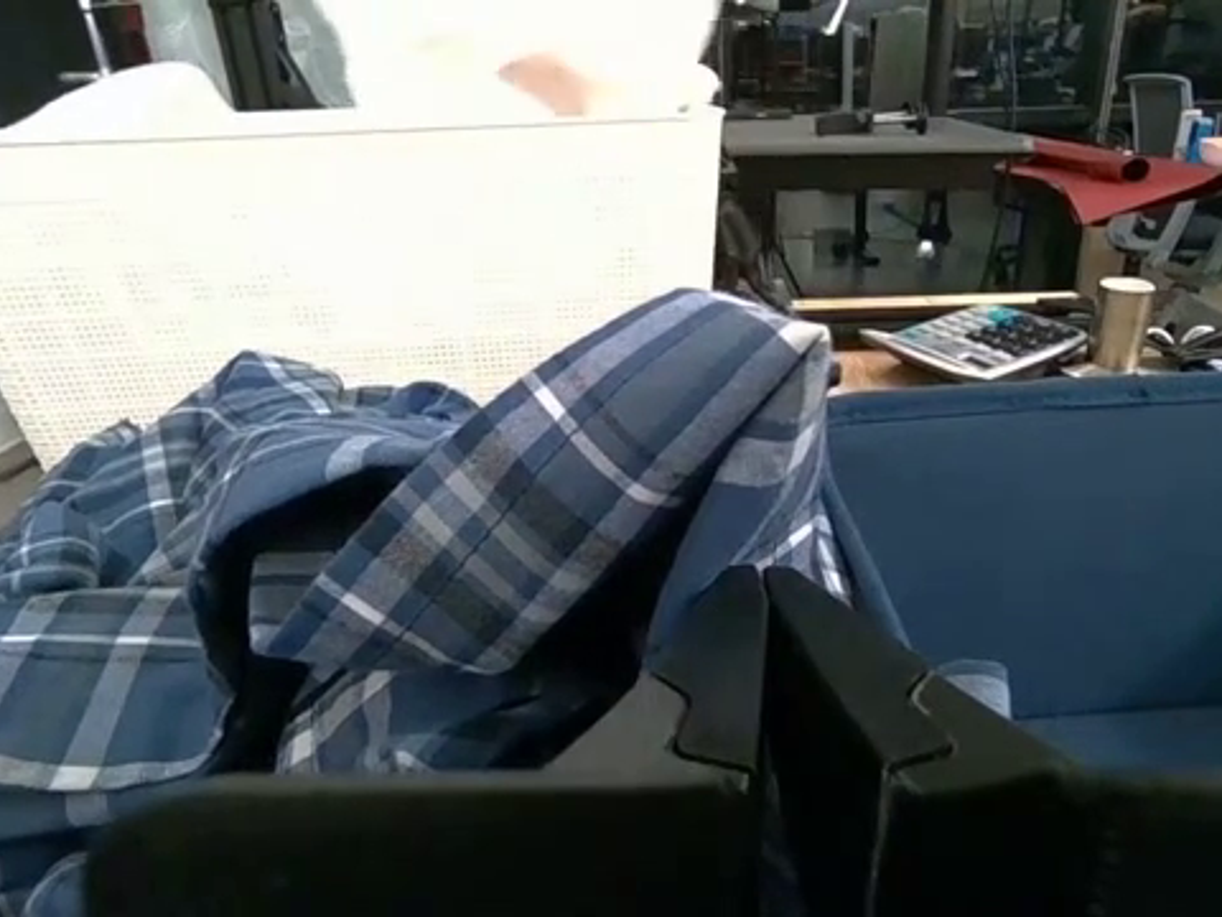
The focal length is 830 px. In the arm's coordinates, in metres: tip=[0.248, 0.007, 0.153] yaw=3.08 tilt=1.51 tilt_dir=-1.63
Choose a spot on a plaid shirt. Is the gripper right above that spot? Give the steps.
Plaid shirt: pixel (528, 485)
Going straight down, the gripper lands at: (761, 602)
Error right in the image ≈ -0.029 m
Error up in the image ≈ 0.004 m
Image right, in the arm's axes = (cos(yaw), sin(yaw)) = (cos(3.08), sin(3.08)) = (-0.998, 0.062)
Image up, in the arm's axes = (-sin(yaw), cos(yaw)) = (-0.062, -0.998)
Move = error right · image right + error up · image up = -0.029 · (-0.998, 0.062) + 0.004 · (-0.062, -0.998) = (0.029, -0.006) m
Goal = tip + move = (0.248, 0.007) + (0.029, -0.006) = (0.277, 0.001) m
Length of the move = √(0.029² + (-0.006)²) = 0.030 m
Lined up (within 0.02 m)? 0.030 ≥ 0.02, so no
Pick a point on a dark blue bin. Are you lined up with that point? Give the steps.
Dark blue bin: pixel (1136, 561)
Going straight down, the gripper lands at: (761, 602)
Error right in the image ≈ 0.154 m
Error up in the image ≈ 0.166 m
Image right, in the arm's axes = (cos(yaw), sin(yaw)) = (cos(3.08), sin(3.08)) = (-0.998, 0.062)
Image up, in the arm's axes = (-sin(yaw), cos(yaw)) = (-0.062, -0.998)
Move = error right · image right + error up · image up = 0.154 · (-0.998, 0.062) + 0.166 · (-0.062, -0.998) = (-0.164, -0.156) m
Goal = tip + move = (0.248, 0.007) + (-0.164, -0.156) = (0.084, -0.149) m
Length of the move = √((-0.164)² + (-0.156)²) = 0.226 m
Lined up (within 0.02 m)? 0.226 ≥ 0.02, so no
